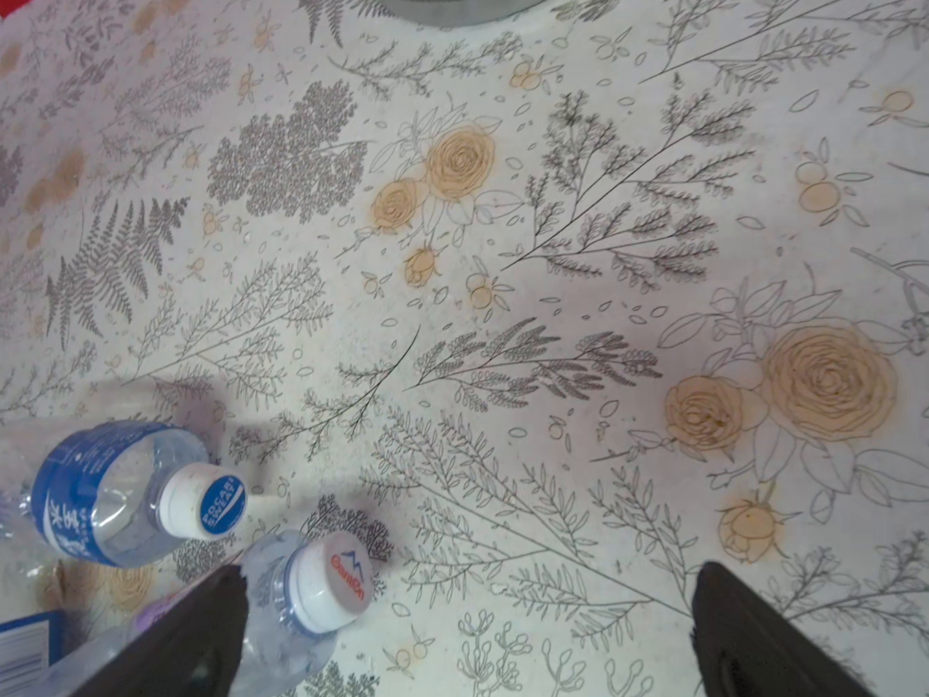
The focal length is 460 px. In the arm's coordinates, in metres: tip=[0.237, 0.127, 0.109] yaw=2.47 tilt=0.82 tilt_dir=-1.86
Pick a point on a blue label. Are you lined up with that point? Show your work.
Blue label: at (64, 493)
Going straight down, the gripper lands at: (565, 540)
Offset right in the image ≈ -0.213 m
Offset up in the image ≈ 0.013 m
Image right, in the arm's axes = (cos(yaw), sin(yaw)) = (cos(2.47), sin(2.47)) = (-0.783, 0.622)
Image up, in the arm's axes = (-sin(yaw), cos(yaw)) = (-0.622, -0.783)
Move = offset right × image right + offset up × image up = -0.213 × (-0.783, 0.622) + 0.013 × (-0.622, -0.783) = (0.159, -0.143) m
Goal = tip + move = (0.237, 0.127) + (0.159, -0.143) = (0.396, -0.016) m
Length of the move = √(0.159² + (-0.143)²) = 0.214 m
Lined up (within 0.02 m)? 0.214 ≥ 0.02, so no
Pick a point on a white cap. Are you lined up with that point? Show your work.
White cap: at (329, 582)
Going straight down, the gripper lands at: (565, 540)
Offset right in the image ≈ -0.084 m
Offset up in the image ≈ -0.015 m
Image right, in the arm's axes = (cos(yaw), sin(yaw)) = (cos(2.47), sin(2.47)) = (-0.783, 0.622)
Image up, in the arm's axes = (-sin(yaw), cos(yaw)) = (-0.622, -0.783)
Move = offset right × image right + offset up × image up = -0.084 × (-0.783, 0.622) + (-0.015) × (-0.622, -0.783) = (0.075, -0.041) m
Goal = tip + move = (0.237, 0.127) + (0.075, -0.041) = (0.312, 0.086) m
Length of the move = √(0.075² + (-0.041)²) = 0.085 m
Lined up (within 0.02 m)? 0.085 ≥ 0.02, so no
